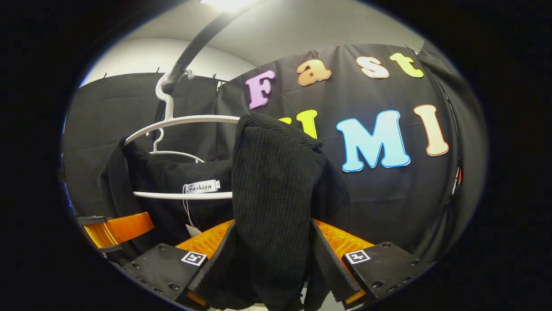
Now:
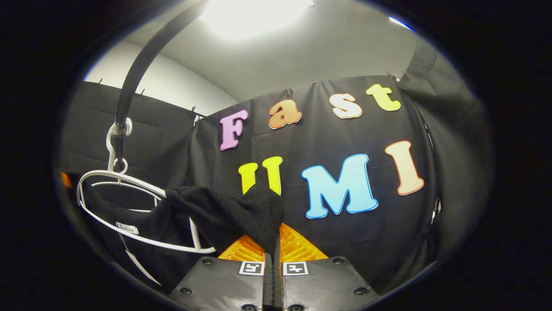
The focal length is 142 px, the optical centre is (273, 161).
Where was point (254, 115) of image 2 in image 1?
[281, 74]
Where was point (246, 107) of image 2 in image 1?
[272, 68]
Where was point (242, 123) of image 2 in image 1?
[270, 82]
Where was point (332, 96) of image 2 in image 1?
[358, 58]
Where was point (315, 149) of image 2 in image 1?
[348, 104]
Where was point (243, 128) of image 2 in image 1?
[271, 86]
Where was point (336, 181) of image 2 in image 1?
[370, 134]
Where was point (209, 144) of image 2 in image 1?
[237, 105]
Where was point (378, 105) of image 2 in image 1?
[403, 70]
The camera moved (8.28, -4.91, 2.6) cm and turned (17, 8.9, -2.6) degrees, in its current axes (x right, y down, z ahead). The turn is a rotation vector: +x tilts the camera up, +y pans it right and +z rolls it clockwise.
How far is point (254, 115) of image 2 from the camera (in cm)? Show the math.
In image 1: (281, 74)
Lens distortion: too large to triangulate
Estimated depth ≈ 102.4 cm
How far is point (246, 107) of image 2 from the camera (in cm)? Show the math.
In image 1: (272, 68)
Lens distortion: too large to triangulate
Estimated depth ≈ 108.2 cm
